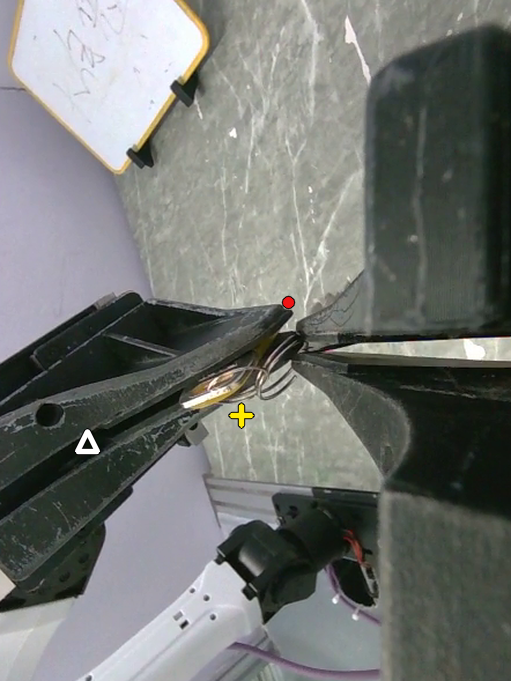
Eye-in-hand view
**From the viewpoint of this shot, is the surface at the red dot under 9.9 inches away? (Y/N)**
N

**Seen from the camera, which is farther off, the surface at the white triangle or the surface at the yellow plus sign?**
The surface at the yellow plus sign

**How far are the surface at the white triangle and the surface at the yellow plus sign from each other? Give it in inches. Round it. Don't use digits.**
Twenty inches

